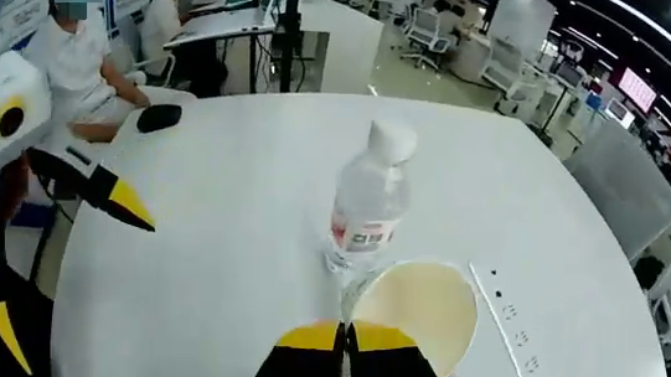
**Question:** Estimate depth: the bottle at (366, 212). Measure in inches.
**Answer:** 8.7 in

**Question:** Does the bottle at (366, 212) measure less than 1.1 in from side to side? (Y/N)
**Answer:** N

